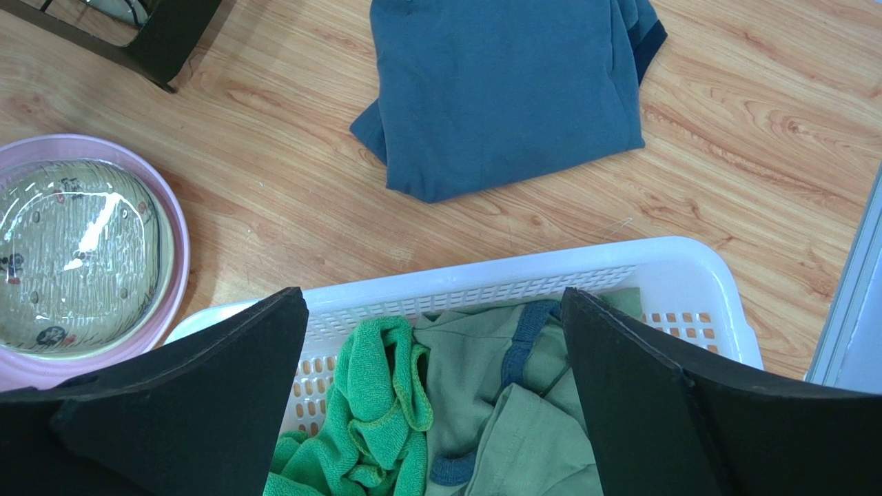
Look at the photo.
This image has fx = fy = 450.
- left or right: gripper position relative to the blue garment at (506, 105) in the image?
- left
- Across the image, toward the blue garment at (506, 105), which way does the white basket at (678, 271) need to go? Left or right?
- left
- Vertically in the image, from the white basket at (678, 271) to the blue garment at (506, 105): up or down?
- up
